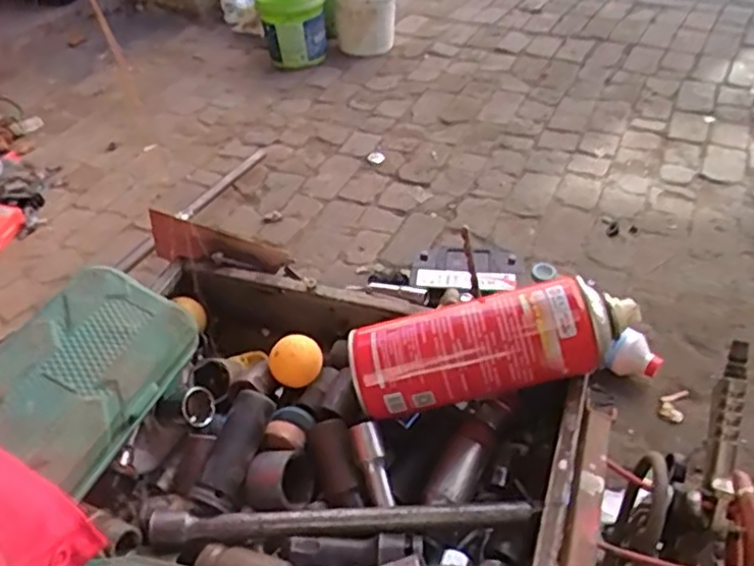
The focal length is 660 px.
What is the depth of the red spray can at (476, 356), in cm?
44.4
